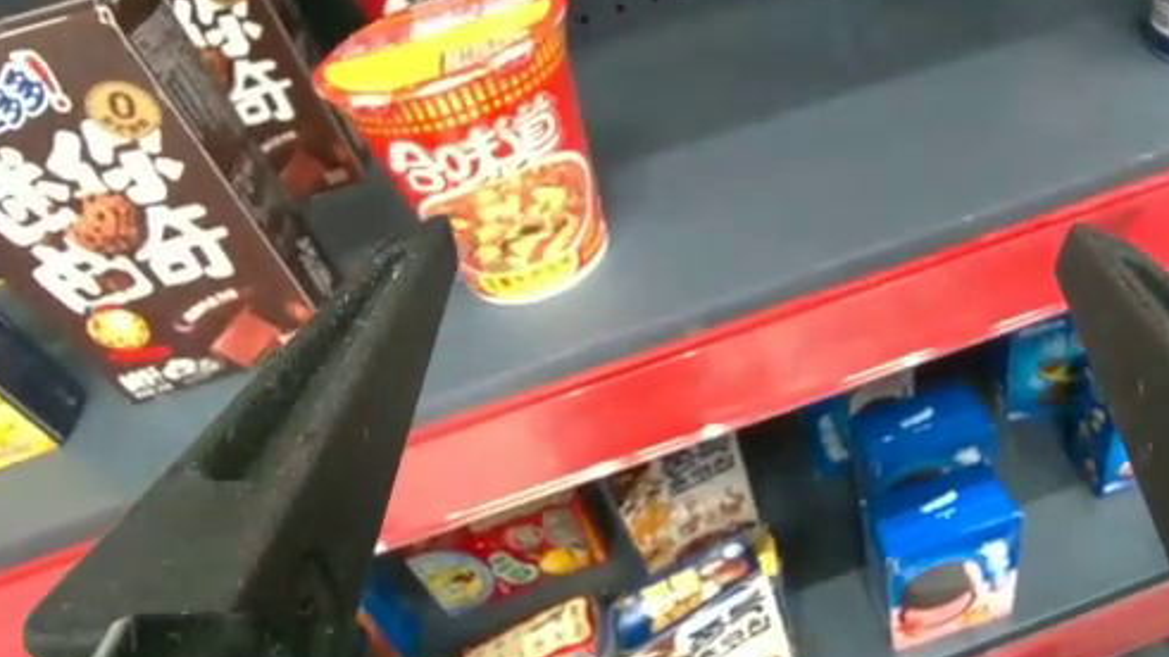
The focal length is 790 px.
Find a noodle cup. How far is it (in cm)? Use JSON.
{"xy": [470, 136], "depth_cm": 26.0}
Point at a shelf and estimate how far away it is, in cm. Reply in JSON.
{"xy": [889, 115], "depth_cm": 38.0}
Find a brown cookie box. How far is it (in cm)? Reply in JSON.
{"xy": [98, 186], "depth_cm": 26.2}
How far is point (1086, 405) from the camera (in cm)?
63.1
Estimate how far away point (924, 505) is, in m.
0.518
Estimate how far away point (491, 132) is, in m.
0.262
